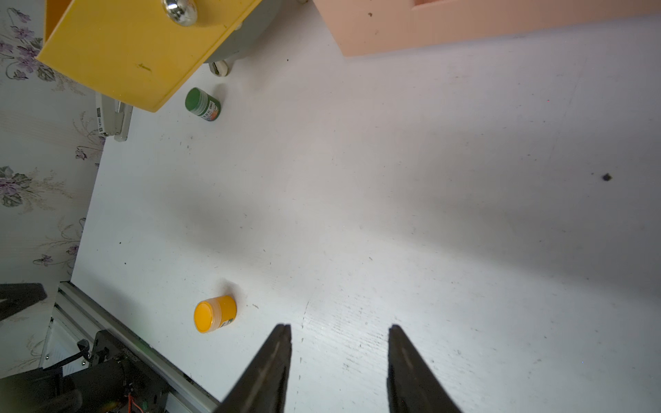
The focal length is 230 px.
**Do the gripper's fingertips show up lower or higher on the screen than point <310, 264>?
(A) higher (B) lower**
(B)

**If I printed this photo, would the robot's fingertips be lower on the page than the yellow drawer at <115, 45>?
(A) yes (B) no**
(A)

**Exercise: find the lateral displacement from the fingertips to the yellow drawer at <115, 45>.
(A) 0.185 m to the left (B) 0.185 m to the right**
(A)

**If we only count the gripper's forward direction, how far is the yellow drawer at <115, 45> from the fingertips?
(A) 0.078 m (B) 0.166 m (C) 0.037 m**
(B)

